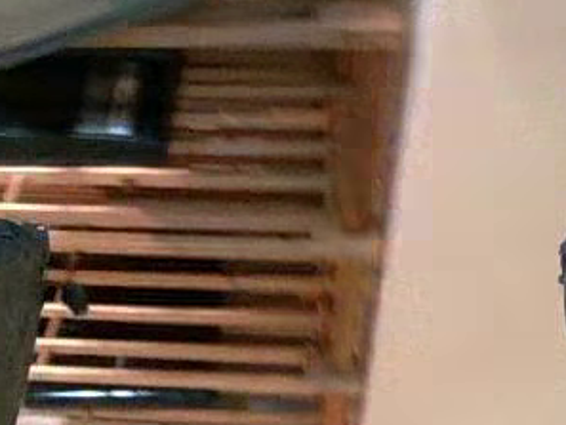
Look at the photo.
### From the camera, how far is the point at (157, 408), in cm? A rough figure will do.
89

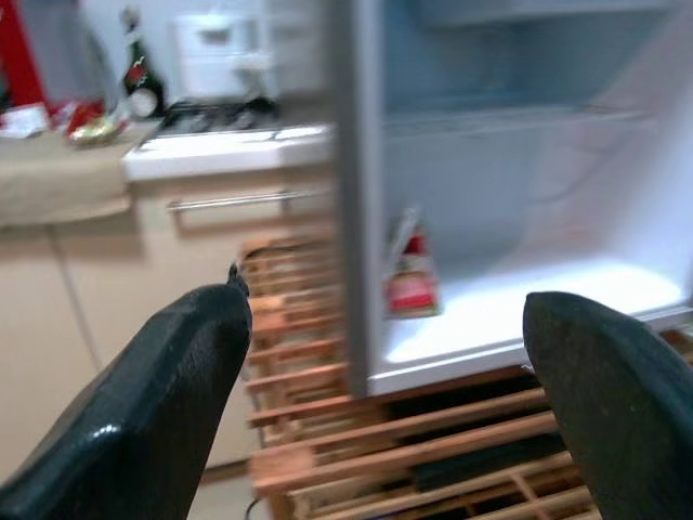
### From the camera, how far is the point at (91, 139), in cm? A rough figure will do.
73

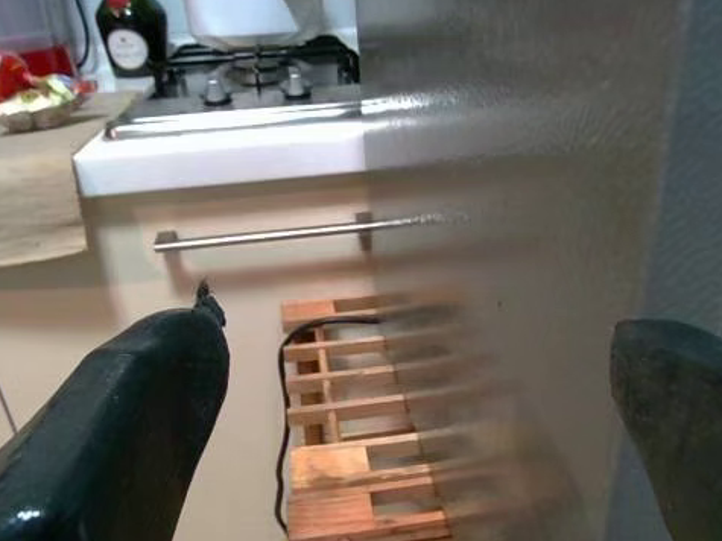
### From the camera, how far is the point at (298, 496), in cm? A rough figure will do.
37

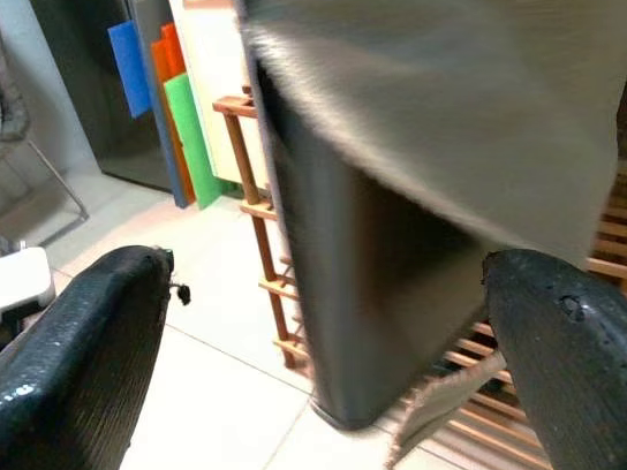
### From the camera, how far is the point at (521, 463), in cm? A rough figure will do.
79

